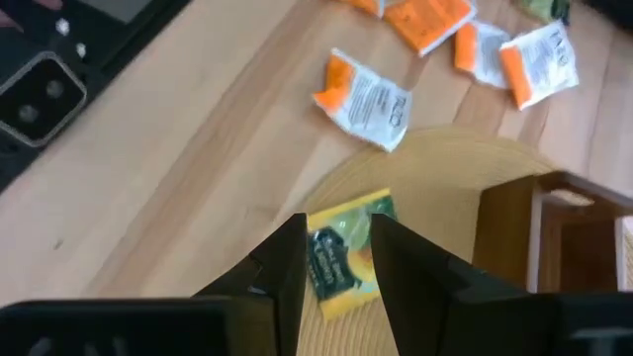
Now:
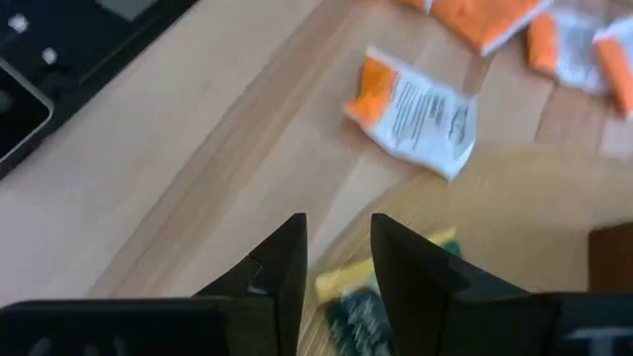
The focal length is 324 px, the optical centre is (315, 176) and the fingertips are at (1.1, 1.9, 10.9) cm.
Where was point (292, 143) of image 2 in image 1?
[272, 125]
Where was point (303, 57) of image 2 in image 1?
[280, 53]
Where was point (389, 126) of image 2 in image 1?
[346, 112]
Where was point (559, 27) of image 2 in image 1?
[478, 36]
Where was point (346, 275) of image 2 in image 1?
[313, 219]
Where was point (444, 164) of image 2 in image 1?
[385, 142]
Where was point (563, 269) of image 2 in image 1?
[461, 217]
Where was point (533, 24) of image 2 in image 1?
[460, 32]
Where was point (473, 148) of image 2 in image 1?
[406, 130]
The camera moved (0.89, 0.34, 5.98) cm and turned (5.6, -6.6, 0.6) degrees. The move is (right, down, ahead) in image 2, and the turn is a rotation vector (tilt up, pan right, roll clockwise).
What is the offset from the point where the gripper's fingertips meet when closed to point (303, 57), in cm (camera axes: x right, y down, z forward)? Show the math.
Same point in image 1: (280, 53)
Lens distortion: small
Corrected for the turn = (280, 53) rotated by (-5.6, 6.6, -0.6) degrees = (317, 89)
Parallax in y = 89 - 57 = 32 px
Pixels from centre = 89 - 176 = -87 px
Depth = (focal length · move down - pixels from centre · move ahead) / parallax = (324 · 0.34 - (-87) · 5.98) / 32 = (110.16 - (-520.26)) / 32 = 630.42 / 32 = 19.7 cm
Right of the camera = (x - centre x) · depth / focal length = (303 - 315) · 19.7 / 324 = -0.7 cm
Down from the camera = (y - centre y) · depth / focal length = (57 - 176) · 19.7 / 324 = -7.2 cm
Offset = (right, down, depth) - fingertips = (-0.7, -7.2, 19.7) - (1.1, 1.9, 10.9) = (-1.8, -9.1, 8.8) cm
Between the fingers? no
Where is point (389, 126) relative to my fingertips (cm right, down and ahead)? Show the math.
Same point in image 1: (346, 112)
Lens distortion: small
Corrected for the turn = (346, 112) rotated by (-5.6, 6.6, -0.6) degrees = (383, 143)
Parallax in y = 143 - 126 = 17 px
Pixels from centre = 143 - 176 = -33 px
Depth = (focal length · move down - pixels from centre · move ahead) / parallax = (324 · 0.34 - (-33) · 5.98) / 17 = (110.16 - (-197.34)) / 17 = 307.5 / 17 = 18.1 cm
Right of the camera = (x - centre x) · depth / focal length = (389 - 315) · 18.1 / 324 = 4.1 cm
Down from the camera = (y - centre y) · depth / focal length = (126 - 176) · 18.1 / 324 = -2.8 cm
Offset = (right, down, depth) - fingertips = (4.1, -2.8, 18.1) - (1.1, 1.9, 10.9) = (3.0, -4.7, 7.2) cm
Between the fingers? no
